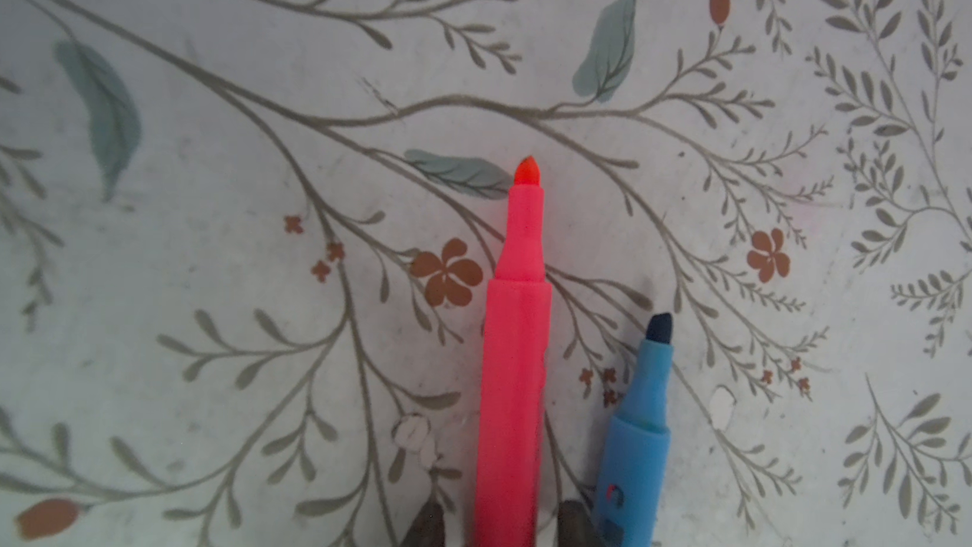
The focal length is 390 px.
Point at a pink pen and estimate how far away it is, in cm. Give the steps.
Position in the image: (517, 322)
Endpoints: (481, 404), (542, 408)
Apparent size = √((542 − 481)² + (408 − 404)²) = 61 px
True size ≈ 1.4 cm
Distance from the camera = focal length × true size ÷ apparent size = 390 × 1.4 ÷ 61 = 9.0 cm
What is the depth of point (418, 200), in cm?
9.2
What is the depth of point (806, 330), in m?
0.117
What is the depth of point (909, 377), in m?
0.126
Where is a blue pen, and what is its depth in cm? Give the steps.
Position in the image: (631, 474)
Endpoints: (605, 444), (666, 456)
Apparent size = √((666 − 605)² + (456 − 444)²) = 62 px
True size ≈ 1.4 cm
Distance from the camera = focal length × true size ÷ apparent size = 390 × 1.4 ÷ 62 = 8.8 cm
